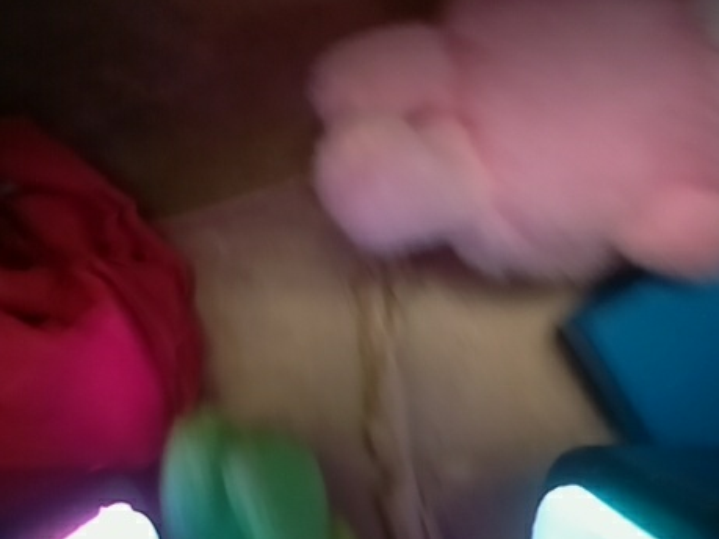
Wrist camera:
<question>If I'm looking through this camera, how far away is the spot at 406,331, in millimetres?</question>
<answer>around 105 millimetres</answer>
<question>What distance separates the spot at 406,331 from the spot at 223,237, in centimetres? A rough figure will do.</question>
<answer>around 4 centimetres</answer>
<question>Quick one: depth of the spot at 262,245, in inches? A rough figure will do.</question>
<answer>around 4 inches</answer>
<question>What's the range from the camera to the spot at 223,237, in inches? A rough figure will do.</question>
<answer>around 4 inches</answer>
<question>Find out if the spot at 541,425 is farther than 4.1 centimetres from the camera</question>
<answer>yes</answer>
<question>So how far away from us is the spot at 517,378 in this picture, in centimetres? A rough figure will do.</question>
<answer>around 10 centimetres</answer>
